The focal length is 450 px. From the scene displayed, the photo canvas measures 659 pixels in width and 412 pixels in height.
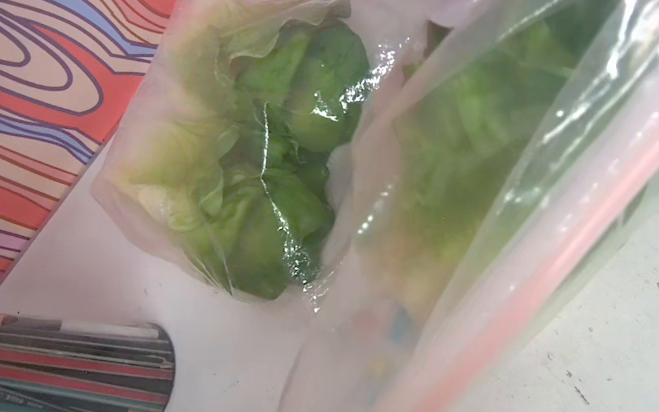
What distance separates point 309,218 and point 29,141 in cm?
37.8

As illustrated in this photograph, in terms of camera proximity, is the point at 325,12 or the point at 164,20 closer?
the point at 325,12

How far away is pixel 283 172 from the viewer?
0.30m

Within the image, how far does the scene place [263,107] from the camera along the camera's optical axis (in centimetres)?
28.6

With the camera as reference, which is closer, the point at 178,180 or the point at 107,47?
the point at 178,180

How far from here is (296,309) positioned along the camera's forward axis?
1.117 feet

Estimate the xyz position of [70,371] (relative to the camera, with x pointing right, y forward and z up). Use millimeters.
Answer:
(-163, 340, -101)

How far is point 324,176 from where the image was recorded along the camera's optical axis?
0.33 m

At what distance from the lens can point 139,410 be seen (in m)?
0.38

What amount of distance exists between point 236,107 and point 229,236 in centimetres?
7.2

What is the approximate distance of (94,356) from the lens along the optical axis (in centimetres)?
35.3

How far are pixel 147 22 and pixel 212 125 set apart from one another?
294mm

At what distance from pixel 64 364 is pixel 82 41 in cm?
31.7

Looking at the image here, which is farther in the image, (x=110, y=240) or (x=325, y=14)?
(x=110, y=240)

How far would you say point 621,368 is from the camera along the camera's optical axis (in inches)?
8.25

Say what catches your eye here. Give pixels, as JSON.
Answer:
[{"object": "pink zip strip", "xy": [582, 229]}, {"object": "chinese cabbages", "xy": [461, 131]}, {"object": "zip-top bag", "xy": [545, 118]}]

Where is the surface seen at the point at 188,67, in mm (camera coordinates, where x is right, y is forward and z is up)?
(-92, 336, 89)

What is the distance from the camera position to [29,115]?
534 millimetres
